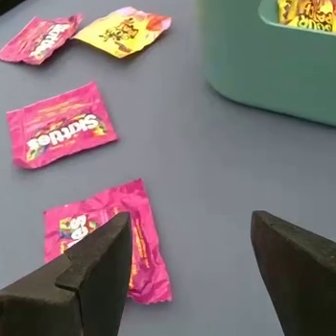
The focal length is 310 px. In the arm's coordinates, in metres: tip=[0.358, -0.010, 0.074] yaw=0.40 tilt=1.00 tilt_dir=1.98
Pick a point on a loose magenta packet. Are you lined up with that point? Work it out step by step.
Loose magenta packet: pixel (148, 251)
Spot straight below the gripper: (184, 296)
Gap right in the picture ≈ -0.020 m
Gap up in the picture ≈ 0.025 m
Picture right, in the arm's axes = (cos(yaw), sin(yaw)) = (cos(0.40), sin(0.40)) = (0.921, 0.389)
Picture up, in the arm's axes = (-sin(yaw), cos(yaw)) = (-0.389, 0.921)
Move = gap right × picture right + gap up × picture up = -0.020 × (0.921, 0.389) + 0.025 × (-0.389, 0.921) = (-0.028, 0.015) m
Goal = tip + move = (0.358, -0.010) + (-0.028, 0.015) = (0.330, 0.005) m
Distance to move = √((-0.028)² + 0.015²) = 0.032 m
Lined up (within 0.02 m)? 0.032 ≥ 0.02, so no
